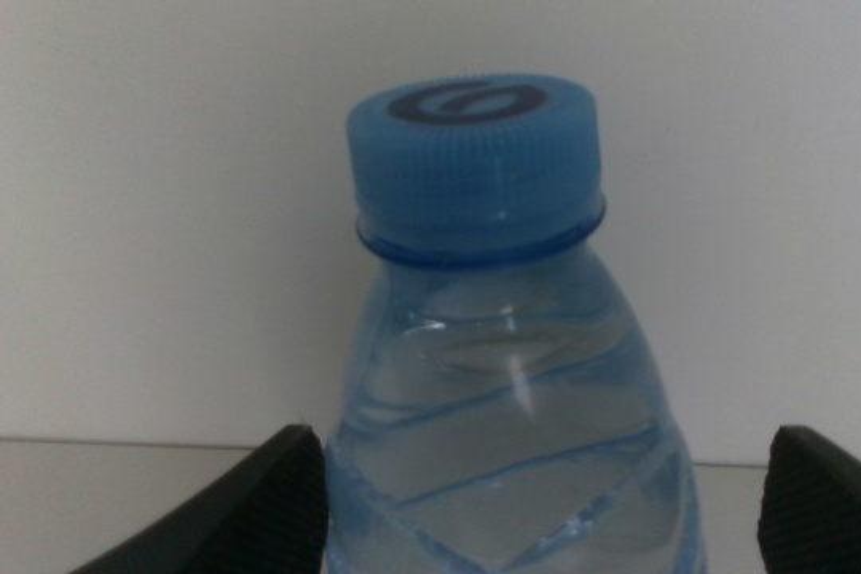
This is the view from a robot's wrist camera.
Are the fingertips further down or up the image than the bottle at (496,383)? In the image, the fingertips appear further down.
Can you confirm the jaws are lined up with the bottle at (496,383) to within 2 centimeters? nope
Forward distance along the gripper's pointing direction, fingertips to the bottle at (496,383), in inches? Roughly 4.8 inches ahead of the tips.
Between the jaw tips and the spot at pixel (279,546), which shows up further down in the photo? In the photo, the spot at pixel (279,546) appears further down.
